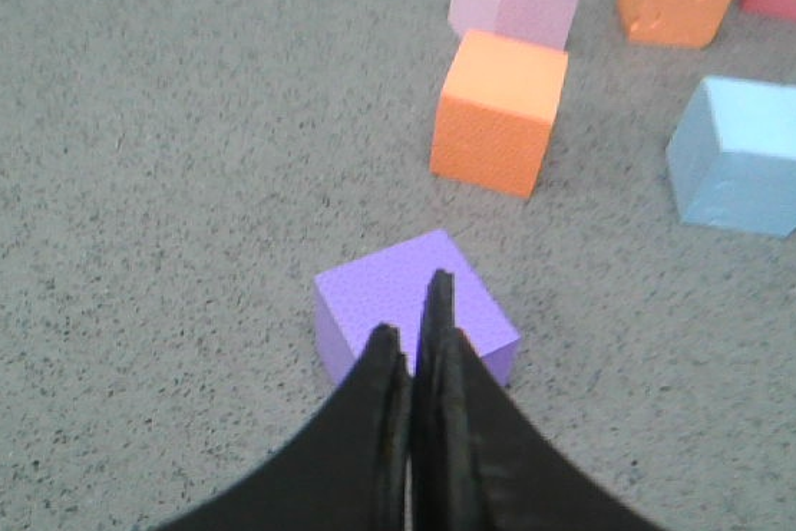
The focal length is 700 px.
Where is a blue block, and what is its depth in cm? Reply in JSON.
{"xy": [755, 155], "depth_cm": 35.2}
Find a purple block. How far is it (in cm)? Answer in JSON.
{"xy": [382, 287], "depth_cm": 27.6}
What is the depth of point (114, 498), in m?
0.273
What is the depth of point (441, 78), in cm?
45.8
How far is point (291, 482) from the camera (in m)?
0.068
